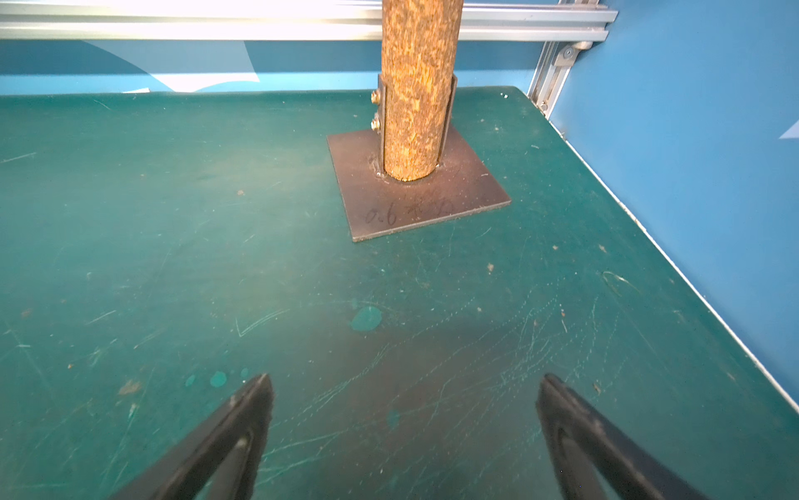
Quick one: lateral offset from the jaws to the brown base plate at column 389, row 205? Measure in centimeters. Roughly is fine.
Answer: 1 centimeter to the left
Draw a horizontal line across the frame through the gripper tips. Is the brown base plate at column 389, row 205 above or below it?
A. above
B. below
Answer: A
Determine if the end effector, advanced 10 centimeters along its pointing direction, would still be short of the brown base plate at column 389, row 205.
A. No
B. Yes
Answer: B
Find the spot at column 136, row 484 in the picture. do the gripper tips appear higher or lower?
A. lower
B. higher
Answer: B
